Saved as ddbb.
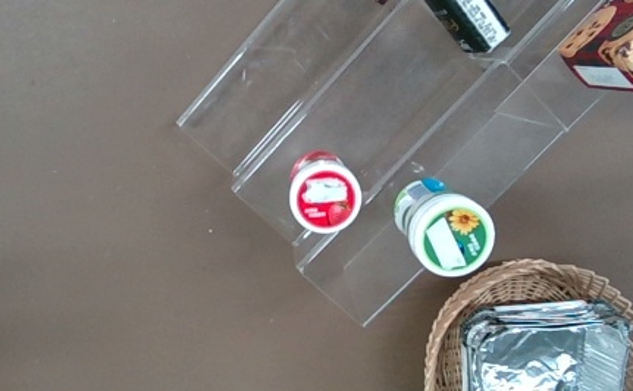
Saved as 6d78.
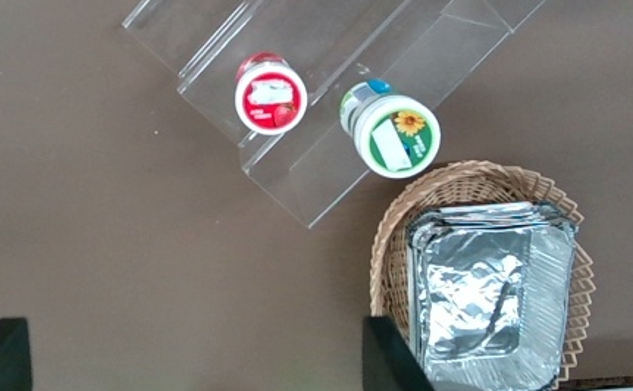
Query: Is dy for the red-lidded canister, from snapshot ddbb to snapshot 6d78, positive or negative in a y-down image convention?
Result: Negative.
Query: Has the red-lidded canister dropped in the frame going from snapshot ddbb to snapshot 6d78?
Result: No.
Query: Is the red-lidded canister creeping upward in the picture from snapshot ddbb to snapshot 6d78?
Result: Yes.
